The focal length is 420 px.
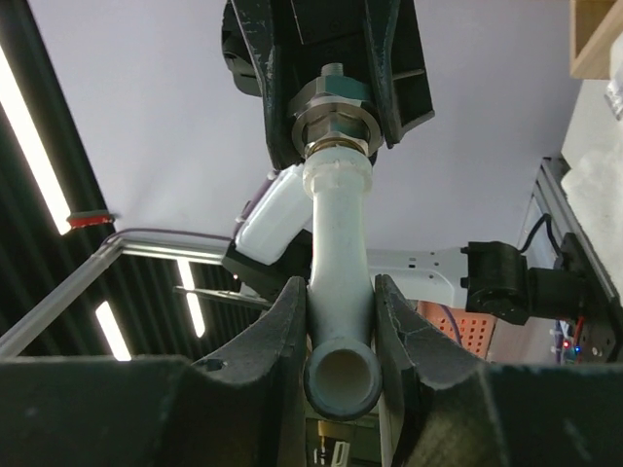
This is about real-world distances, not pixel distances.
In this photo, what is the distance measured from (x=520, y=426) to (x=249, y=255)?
1.588ft

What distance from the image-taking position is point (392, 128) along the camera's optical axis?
0.520 ft

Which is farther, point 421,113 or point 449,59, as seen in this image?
point 449,59

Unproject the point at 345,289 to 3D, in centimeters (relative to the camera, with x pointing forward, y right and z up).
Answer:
(12.7, 1.0, -1.7)

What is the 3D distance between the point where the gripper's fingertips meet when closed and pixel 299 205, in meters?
0.289

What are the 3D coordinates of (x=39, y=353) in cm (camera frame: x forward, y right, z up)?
(250.0, -152.7, -67.9)

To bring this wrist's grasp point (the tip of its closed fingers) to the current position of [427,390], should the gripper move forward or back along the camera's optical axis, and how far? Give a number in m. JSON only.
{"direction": "back", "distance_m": 0.099}

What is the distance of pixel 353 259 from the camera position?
0.441 ft

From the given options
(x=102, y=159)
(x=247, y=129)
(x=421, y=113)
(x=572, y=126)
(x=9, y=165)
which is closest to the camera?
(x=421, y=113)

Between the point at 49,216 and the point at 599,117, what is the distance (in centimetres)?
254.1

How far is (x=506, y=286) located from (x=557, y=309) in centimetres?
7.4

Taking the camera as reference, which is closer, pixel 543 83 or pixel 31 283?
pixel 543 83

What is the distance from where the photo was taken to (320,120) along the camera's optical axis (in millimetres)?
168

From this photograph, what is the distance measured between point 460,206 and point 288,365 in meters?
0.777

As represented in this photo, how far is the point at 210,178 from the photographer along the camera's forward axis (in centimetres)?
90.6

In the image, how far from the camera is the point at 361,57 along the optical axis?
21.5 centimetres

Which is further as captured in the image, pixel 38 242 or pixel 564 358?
pixel 38 242

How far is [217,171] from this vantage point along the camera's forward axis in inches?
35.15

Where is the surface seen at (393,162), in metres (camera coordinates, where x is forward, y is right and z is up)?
(0.781, 0.156, 0.133)

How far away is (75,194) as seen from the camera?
8.068 feet

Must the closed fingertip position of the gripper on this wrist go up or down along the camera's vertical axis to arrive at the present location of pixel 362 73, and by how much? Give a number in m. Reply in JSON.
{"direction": "up", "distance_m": 0.100}

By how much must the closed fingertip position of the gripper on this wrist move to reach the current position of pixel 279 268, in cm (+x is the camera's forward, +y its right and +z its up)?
(37.8, -4.9, -2.5)

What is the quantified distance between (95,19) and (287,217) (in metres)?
0.592

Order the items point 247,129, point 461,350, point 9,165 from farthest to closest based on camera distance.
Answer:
point 9,165
point 247,129
point 461,350

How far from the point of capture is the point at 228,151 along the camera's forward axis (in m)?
0.857

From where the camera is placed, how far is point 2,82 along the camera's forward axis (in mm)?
1948

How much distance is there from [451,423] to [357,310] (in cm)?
7.5
